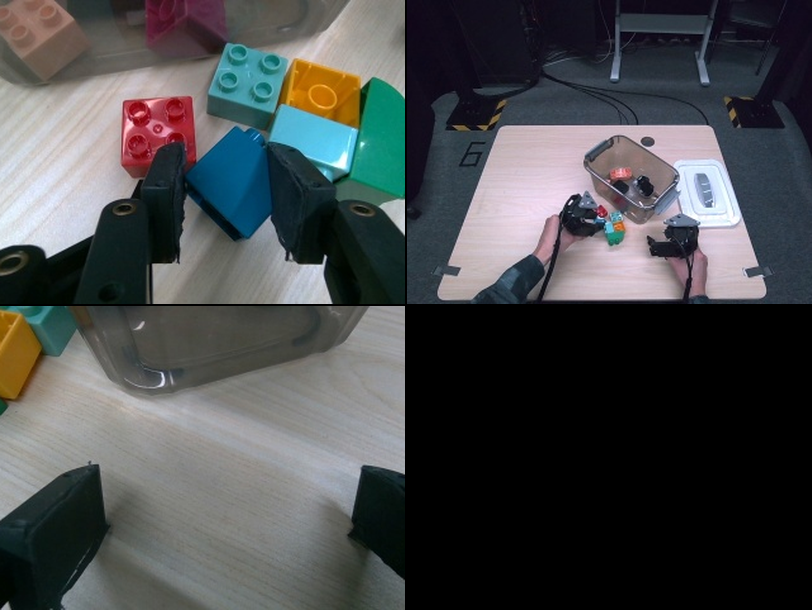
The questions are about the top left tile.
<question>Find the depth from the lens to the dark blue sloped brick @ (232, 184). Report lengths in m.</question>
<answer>The dark blue sloped brick @ (232, 184) sits about 0.094 m away.</answer>
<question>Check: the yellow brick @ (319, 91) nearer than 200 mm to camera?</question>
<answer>yes</answer>
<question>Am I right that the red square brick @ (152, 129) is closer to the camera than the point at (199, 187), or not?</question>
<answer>no</answer>
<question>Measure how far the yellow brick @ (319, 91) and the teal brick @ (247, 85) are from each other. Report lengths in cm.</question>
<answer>Roughly 3.3 cm.</answer>
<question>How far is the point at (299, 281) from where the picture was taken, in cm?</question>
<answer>11.6 cm.</answer>
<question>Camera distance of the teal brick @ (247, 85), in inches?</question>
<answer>5.1 in or so.</answer>
